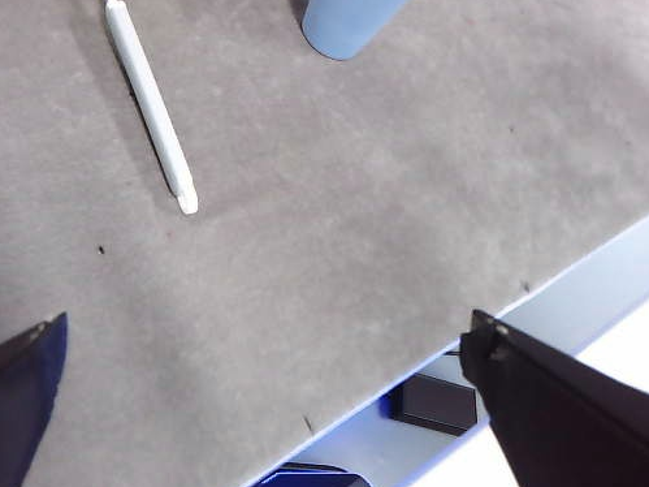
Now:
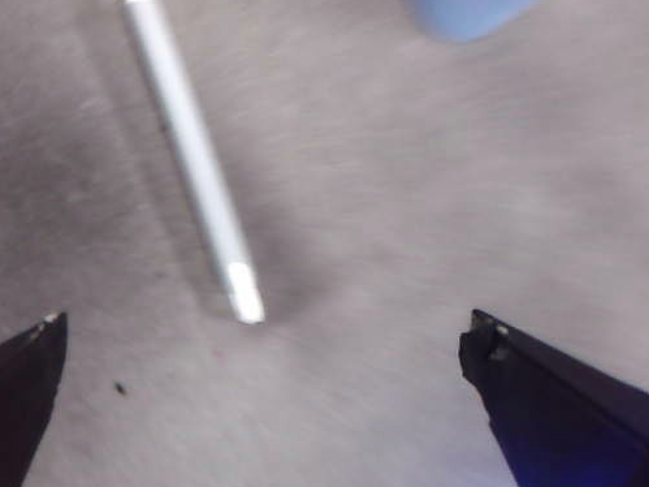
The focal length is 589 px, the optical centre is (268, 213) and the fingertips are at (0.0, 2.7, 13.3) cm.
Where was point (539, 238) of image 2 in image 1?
[387, 181]
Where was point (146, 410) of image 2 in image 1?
[120, 264]
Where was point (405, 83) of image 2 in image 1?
[298, 81]
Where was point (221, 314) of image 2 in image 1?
[171, 210]
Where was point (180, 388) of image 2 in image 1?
[143, 253]
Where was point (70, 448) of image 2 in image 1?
[68, 283]
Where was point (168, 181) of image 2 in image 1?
[133, 127]
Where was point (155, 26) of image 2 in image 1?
[125, 27]
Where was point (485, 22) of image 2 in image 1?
[351, 42]
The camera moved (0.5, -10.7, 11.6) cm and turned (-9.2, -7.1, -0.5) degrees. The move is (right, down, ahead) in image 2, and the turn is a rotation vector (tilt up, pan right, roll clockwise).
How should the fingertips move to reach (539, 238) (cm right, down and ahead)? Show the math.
Same point in image 1: (387, 181)
Lens distortion: small
Without the rotation = (387, 181) rotated by (9.2, 7.1, 0.5) degrees = (470, 83)
Shift in y = 83 - 238 = -155 px
Pixels from centre = 83 - 213 = -130 px
Depth = (focal length * move down - pixels from centre * move ahead) / shift = (589 * (-10.7) - (-130) * 11.6) / (-155) = (-6302.3 - (-1508)) / (-155) = -4794.3 / (-155) = 30.9 cm
Right of the camera = (x - centre x) * depth / focal length = (539 - 268) * 30.9 / 589 = 14.2 cm
Down from the camera = (y - centre y) * depth / focal length = (238 - 213) * 30.9 / 589 = 1.3 cm
Offset = (right, down, depth) - fingertips = (14.2, 1.3, 30.9) - (0.0, 2.7, 13.3) = (14.2, -1.4, 17.6) cm
Between the fingers? no
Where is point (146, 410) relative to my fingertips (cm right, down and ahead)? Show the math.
Same point in image 1: (120, 264)
Lens distortion: small
Without the rotation = (120, 264) rotated by (9.2, 7.1, 0.5) degrees = (196, 168)
Shift in y = 168 - 410 = -242 px
Pixels from centre = 168 - 213 = -45 px
Depth = (focal length * move down - pixels from centre * move ahead) / shift = (589 * (-10.7) - (-45) * 11.6) / (-242) = (-6302.3 - (-522)) / (-242) = -5780.3 / (-242) = 23.9 cm
Right of the camera = (x - centre x) * depth / focal length = (146 - 268) * 23.9 / 589 = -5.0 cm
Down from the camera = (y - centre y) * depth / focal length = (410 - 213) * 23.9 / 589 = 8.0 cm
Offset = (right, down, depth) - fingertips = (-5.0, 8.0, 23.9) - (0.0, 2.7, 13.3) = (-5.0, 5.3, 10.6) cm
Between the fingers? no
